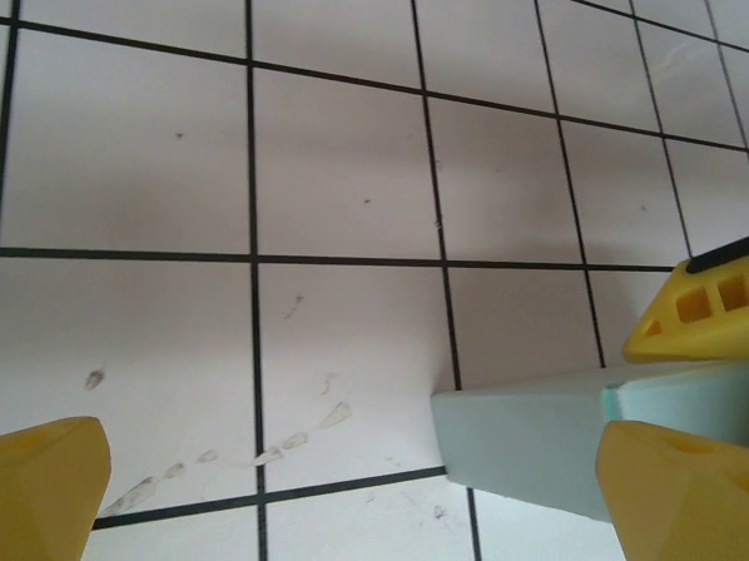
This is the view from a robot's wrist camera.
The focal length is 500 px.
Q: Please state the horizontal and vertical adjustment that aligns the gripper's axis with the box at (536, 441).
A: Move the gripper 67 mm right and 64 mm down.
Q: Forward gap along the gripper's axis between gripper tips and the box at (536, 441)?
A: About 62 mm, forward only.
